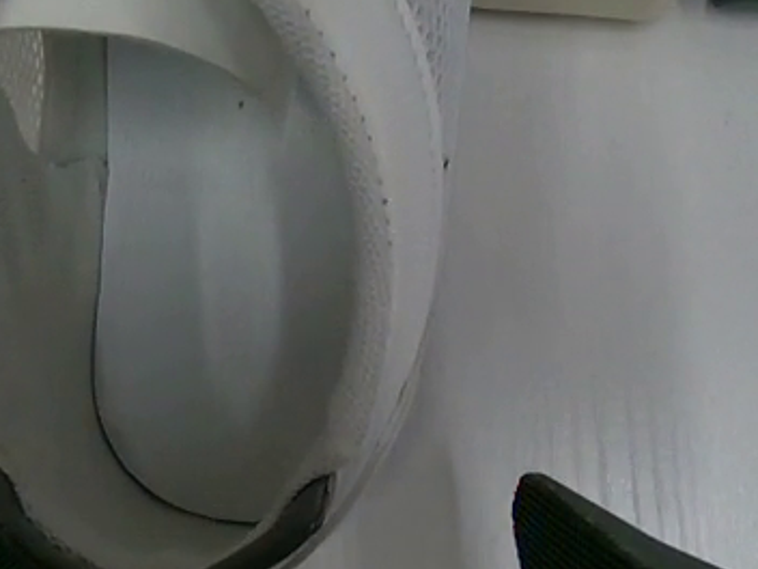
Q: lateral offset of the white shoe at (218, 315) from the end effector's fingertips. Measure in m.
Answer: left by 0.014 meters
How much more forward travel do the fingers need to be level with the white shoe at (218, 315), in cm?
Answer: about 5.2 centimeters
